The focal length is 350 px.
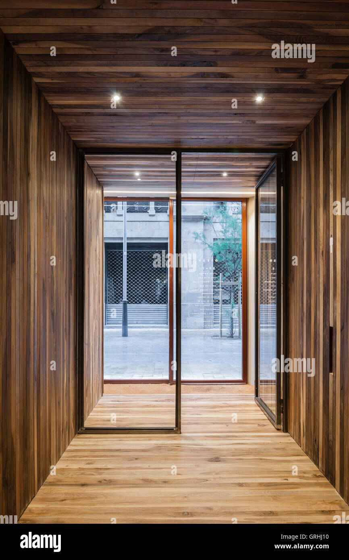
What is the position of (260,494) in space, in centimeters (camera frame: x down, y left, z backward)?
(148, -59, -244)

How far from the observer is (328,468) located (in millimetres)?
2633

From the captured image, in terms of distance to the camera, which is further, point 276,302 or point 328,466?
point 276,302

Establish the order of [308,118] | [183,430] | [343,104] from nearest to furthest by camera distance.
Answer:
[343,104], [308,118], [183,430]

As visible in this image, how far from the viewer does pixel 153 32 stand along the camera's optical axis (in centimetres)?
199

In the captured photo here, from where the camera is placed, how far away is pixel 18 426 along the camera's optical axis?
7.07 ft

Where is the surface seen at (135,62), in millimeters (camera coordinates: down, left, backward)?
(-1369, 244, -2217)

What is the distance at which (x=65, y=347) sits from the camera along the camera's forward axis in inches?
125

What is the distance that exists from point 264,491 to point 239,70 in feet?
9.38

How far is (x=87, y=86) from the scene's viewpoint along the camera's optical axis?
2.46 meters

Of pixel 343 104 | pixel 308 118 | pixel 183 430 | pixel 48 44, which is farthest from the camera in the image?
pixel 183 430

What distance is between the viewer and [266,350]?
4.09m

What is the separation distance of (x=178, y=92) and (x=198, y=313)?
2.79 metres

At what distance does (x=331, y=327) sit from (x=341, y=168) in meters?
1.15

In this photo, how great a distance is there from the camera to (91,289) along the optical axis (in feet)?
13.1

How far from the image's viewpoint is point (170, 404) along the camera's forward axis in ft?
13.5

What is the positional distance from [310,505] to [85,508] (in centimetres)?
147

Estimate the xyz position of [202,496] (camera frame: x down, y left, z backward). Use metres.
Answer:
(1.48, -0.19, -2.40)

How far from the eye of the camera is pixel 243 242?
5137mm

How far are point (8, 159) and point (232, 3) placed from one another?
58.3 inches

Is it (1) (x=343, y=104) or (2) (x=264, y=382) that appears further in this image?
(2) (x=264, y=382)

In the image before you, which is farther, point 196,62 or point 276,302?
point 276,302

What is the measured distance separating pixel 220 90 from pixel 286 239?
1.66m
